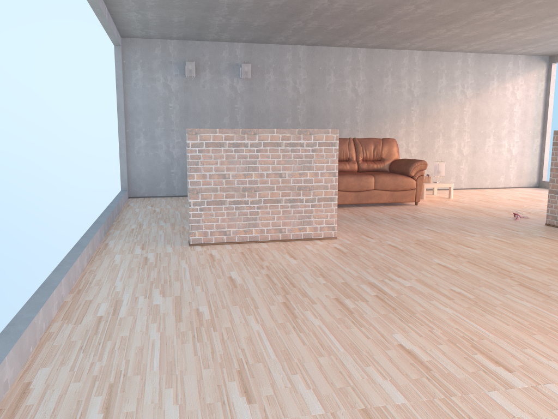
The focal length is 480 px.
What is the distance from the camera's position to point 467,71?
28.7ft

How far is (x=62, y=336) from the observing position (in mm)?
2429

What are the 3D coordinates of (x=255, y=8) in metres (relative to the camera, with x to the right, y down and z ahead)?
(-0.27, -2.36, 5.67)

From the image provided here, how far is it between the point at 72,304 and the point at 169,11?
4.14 meters

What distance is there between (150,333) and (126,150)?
5682mm

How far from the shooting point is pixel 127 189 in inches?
303

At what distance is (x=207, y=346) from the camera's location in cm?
232

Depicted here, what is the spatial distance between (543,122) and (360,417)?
30.2 ft

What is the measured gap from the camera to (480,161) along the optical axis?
9070 millimetres

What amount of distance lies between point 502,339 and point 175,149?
20.6 feet

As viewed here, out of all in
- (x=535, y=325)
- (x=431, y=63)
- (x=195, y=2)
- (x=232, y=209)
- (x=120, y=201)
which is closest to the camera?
(x=535, y=325)

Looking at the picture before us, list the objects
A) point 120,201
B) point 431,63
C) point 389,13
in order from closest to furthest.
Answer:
point 389,13
point 120,201
point 431,63

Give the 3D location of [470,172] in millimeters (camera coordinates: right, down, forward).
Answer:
(3590, -689, 9056)

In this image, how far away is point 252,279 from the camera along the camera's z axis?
11.2ft

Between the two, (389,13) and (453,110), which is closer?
(389,13)

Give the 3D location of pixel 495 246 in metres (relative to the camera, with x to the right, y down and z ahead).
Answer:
(1.98, 0.34, 4.42)

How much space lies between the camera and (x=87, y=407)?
1795 millimetres

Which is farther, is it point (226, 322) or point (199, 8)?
point (199, 8)

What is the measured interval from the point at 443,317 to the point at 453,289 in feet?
1.77

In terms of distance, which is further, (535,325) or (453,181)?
(453,181)

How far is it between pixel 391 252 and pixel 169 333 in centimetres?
230

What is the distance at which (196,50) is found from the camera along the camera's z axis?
7.65 m

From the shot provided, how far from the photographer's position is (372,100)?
8.42 metres
